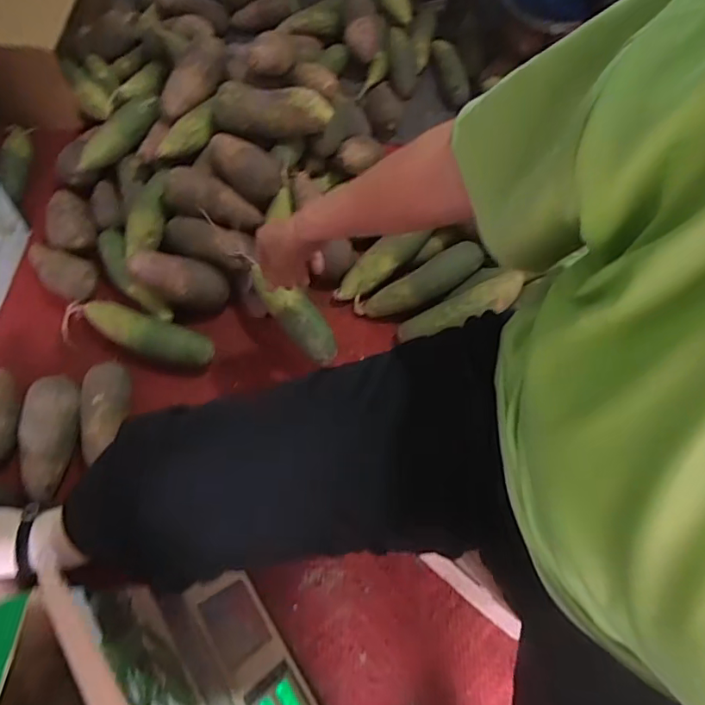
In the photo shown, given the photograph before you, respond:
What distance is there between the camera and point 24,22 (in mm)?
1035

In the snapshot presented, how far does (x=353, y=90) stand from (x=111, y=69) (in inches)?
20.01

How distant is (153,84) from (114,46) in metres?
0.32

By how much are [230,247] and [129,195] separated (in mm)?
267

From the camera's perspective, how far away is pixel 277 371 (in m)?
0.77

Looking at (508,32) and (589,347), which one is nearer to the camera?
(589,347)

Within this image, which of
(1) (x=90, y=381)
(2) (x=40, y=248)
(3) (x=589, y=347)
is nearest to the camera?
(3) (x=589, y=347)

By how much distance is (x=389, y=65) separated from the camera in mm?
1070

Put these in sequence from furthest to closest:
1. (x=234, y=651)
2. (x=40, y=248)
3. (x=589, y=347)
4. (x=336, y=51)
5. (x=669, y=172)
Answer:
1. (x=336, y=51)
2. (x=40, y=248)
3. (x=234, y=651)
4. (x=589, y=347)
5. (x=669, y=172)

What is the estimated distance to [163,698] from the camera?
40.1 cm

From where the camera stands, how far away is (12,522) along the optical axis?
0.55m

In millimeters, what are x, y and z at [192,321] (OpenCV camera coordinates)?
(-265, -52, 793)

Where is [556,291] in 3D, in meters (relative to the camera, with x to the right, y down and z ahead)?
(0.108, -0.034, 0.273)

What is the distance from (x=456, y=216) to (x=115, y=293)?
595mm

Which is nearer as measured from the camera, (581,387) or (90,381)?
(581,387)

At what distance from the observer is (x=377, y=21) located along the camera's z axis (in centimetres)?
107.3

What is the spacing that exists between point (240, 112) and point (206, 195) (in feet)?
0.47

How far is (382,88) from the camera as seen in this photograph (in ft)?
3.38

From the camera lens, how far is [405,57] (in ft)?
3.55

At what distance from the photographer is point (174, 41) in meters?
0.89

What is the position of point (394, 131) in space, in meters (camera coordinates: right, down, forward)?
(0.082, -0.452, 0.996)

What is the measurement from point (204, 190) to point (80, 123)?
1.351 ft

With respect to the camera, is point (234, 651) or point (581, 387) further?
point (234, 651)
